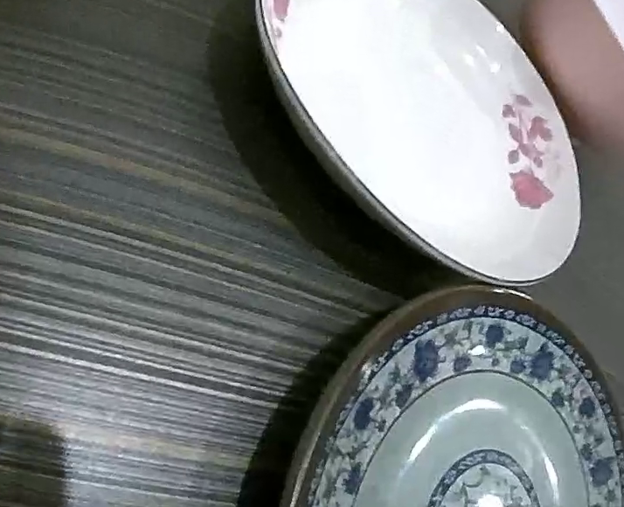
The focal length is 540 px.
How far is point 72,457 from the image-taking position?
0.121 m

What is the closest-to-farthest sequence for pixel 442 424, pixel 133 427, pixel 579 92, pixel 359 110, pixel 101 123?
1. pixel 133 427
2. pixel 101 123
3. pixel 442 424
4. pixel 359 110
5. pixel 579 92

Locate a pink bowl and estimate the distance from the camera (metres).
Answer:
(596, 52), 0.231 metres

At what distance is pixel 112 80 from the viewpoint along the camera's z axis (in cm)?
16.5

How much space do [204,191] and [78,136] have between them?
0.044m

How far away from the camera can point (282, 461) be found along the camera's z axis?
151 mm

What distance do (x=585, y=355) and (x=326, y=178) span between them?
5.48 inches

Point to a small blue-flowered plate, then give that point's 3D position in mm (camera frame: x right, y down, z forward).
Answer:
(537,427), at (98, 71, 208)

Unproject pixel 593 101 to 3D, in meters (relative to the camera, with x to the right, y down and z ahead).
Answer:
(0.145, -0.089, 0.250)

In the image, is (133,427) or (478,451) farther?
(478,451)

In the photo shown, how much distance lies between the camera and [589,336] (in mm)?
264

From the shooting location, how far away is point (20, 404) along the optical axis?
118 millimetres

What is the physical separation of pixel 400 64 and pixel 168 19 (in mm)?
107

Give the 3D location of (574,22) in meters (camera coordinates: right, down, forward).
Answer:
(0.130, -0.128, 0.235)

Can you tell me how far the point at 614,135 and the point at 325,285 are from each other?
19.5 cm

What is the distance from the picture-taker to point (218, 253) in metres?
0.164

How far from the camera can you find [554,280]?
25.8 centimetres

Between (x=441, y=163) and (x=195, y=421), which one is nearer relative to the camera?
(x=195, y=421)

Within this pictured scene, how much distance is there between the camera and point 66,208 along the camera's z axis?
0.143m
